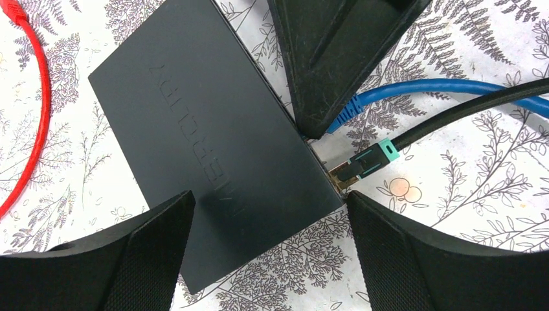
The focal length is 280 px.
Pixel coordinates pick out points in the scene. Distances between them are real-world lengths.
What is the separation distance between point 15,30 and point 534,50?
0.387 m

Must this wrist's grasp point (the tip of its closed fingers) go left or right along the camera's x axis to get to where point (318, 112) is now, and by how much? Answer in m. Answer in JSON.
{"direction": "right", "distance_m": 0.022}

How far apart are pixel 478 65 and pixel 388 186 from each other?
0.244 feet

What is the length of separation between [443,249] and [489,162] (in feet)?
0.298

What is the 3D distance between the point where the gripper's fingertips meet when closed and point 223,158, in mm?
32

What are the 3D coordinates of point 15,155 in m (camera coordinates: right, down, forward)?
(-0.233, -0.003, 0.246)

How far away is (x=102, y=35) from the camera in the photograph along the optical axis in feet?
0.719

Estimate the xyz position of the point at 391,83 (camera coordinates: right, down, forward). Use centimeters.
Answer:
(6.2, -4.0, 14.9)

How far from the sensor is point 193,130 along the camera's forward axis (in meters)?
0.157

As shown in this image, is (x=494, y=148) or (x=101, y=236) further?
(x=494, y=148)

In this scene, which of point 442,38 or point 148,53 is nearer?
point 442,38

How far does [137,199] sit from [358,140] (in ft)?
0.517

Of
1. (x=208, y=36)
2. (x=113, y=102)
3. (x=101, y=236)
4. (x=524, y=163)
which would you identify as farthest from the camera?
(x=113, y=102)

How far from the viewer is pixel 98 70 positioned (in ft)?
0.603

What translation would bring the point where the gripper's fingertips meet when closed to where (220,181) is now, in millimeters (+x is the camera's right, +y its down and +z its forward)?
(-28, -6, 1)

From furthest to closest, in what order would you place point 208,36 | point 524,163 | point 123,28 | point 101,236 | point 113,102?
point 123,28 > point 113,102 > point 208,36 > point 524,163 > point 101,236

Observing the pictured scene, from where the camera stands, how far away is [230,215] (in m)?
0.147

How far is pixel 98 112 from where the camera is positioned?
217 millimetres

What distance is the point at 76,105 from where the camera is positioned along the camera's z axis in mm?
224

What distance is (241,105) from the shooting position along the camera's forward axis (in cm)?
14.9

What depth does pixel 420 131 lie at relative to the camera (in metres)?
0.134

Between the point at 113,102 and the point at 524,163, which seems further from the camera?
the point at 113,102

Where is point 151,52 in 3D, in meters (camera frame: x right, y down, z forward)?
(-0.077, -0.065, 0.170)

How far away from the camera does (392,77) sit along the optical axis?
0.149 m

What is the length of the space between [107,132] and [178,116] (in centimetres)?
9.0

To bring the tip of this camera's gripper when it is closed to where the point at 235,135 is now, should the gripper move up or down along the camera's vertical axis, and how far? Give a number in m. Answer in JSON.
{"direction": "up", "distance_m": 0.031}

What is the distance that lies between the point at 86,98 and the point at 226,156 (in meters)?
0.152
